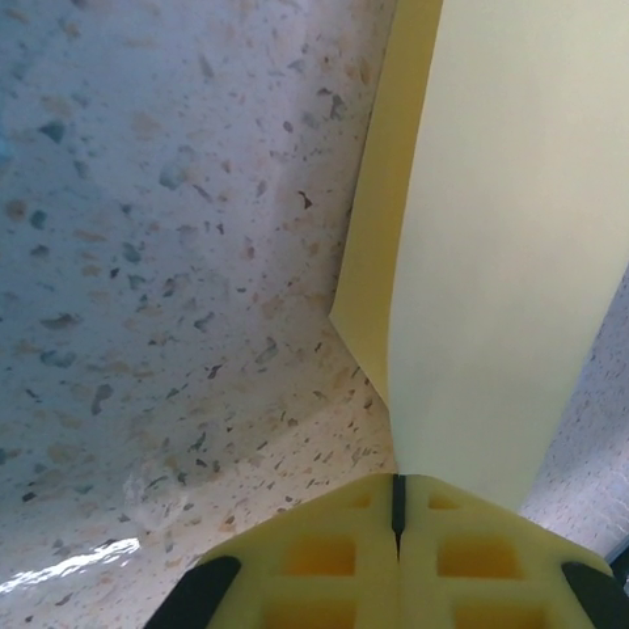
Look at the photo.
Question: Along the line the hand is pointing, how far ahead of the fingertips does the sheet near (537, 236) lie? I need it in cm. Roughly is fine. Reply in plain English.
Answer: About 5 cm along the axis.

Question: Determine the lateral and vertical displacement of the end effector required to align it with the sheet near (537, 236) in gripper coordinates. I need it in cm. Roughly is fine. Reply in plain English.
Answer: Go 3 cm to the right and 3 cm up.

